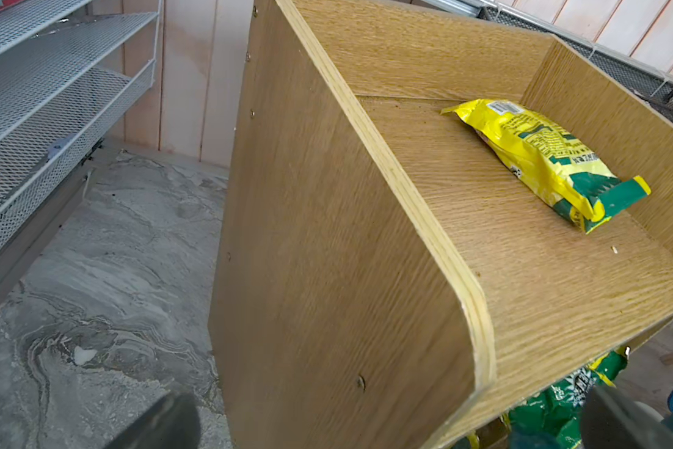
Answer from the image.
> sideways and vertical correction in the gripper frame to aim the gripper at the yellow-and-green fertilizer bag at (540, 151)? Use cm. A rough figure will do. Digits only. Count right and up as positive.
[12, -4]
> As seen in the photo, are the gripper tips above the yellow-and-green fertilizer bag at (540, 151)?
no
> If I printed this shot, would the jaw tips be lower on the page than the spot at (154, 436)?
no
